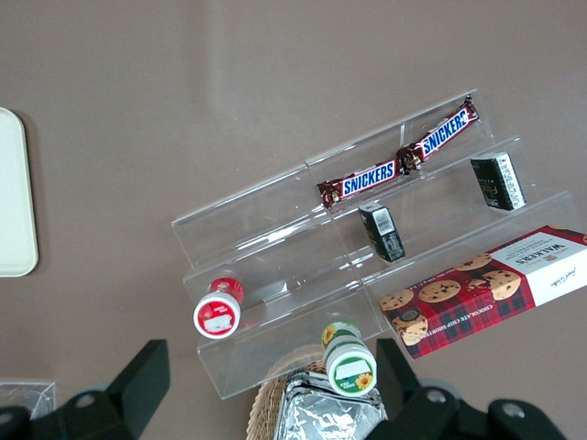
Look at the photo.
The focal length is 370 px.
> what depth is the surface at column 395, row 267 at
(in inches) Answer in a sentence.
From the lens, the surface at column 395, row 267 is about 17.9 inches away.
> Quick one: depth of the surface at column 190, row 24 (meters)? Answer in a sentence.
Relative to the camera, the surface at column 190, row 24 sits at a depth of 0.535 meters.
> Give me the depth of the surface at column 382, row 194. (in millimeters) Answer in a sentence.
The surface at column 382, row 194 sits 571 millimeters from the camera.
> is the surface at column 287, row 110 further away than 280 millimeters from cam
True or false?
true
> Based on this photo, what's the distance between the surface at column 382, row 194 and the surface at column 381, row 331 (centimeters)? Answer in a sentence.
The straight-line distance between the surface at column 382, row 194 and the surface at column 381, row 331 is 23.0 centimeters.
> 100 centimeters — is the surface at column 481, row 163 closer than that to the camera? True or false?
true
